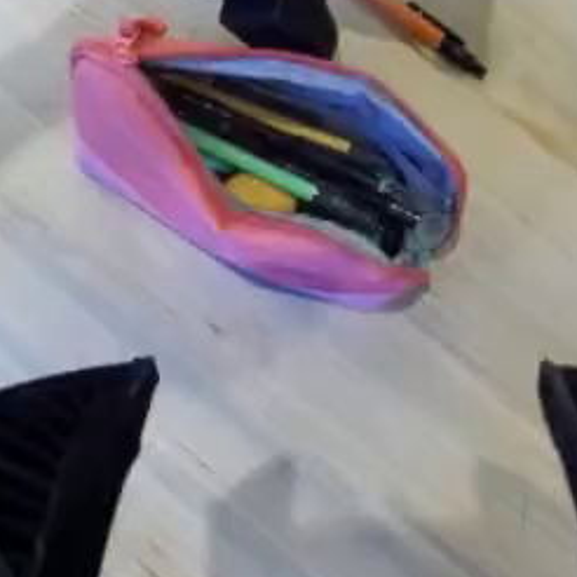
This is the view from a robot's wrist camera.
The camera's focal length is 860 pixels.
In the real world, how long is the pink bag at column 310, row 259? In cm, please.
21.4
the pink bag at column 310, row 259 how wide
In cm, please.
11.0
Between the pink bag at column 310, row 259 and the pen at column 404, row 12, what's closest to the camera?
pink bag
